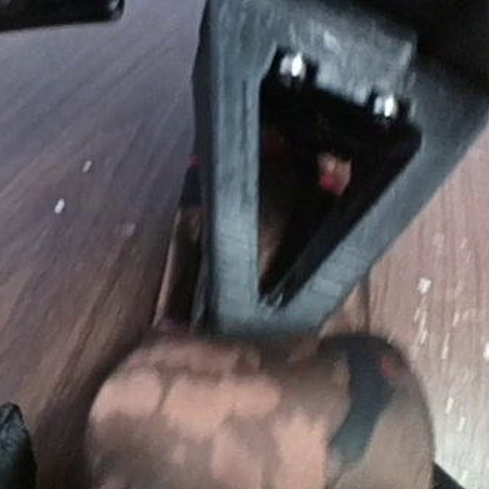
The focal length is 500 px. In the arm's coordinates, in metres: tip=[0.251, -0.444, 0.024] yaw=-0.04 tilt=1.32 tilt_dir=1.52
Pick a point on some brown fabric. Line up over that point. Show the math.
Brown fabric: at (304, 428)
Spot straight below the gripper: (188, 436)
Error right in the image: about 0.016 m
Error up in the image: about -0.012 m
Image right, in the arm's axes = (cos(yaw), sin(yaw)) = (cos(-0.04), sin(-0.04)) = (0.999, -0.040)
Image up, in the arm's axes = (-sin(yaw), cos(yaw)) = (0.040, 0.999)
Move = error right * image right + error up * image up = 0.016 * (0.999, -0.040) + (-0.012) * (0.040, 0.999) = (0.016, -0.013) m
Goal = tip + move = (0.251, -0.444) + (0.016, -0.013) = (0.267, -0.457) m
Length of the move = sqrt(0.016^2 + (-0.013)^2) = 0.021 m
Lined up already (within 0.02 m)? 0.021 >= 0.02, so no
